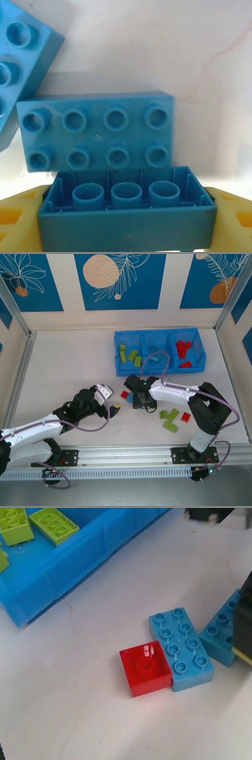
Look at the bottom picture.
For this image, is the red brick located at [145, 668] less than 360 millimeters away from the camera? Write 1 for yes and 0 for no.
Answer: 1
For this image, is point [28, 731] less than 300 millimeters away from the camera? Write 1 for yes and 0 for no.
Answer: 1
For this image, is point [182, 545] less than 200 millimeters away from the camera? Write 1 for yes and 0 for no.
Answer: 0
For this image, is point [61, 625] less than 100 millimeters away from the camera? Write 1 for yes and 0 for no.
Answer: 0
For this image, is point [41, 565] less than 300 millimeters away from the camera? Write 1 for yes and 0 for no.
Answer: 1
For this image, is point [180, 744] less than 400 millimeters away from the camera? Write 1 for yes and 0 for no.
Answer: 1
